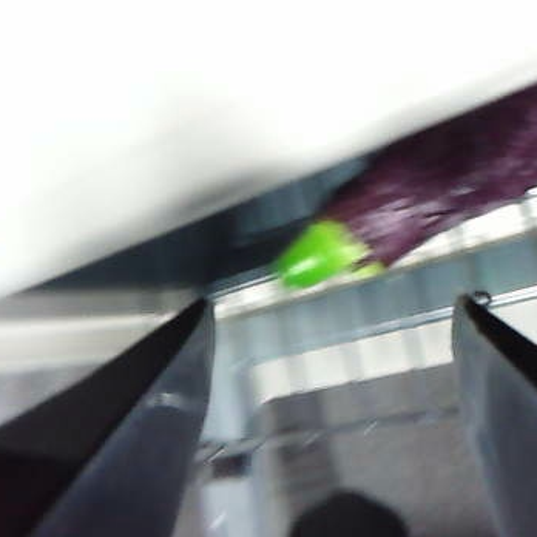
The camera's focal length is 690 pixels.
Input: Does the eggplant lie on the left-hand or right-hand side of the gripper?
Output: Right
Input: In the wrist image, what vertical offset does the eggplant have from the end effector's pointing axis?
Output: Up 2.0 cm
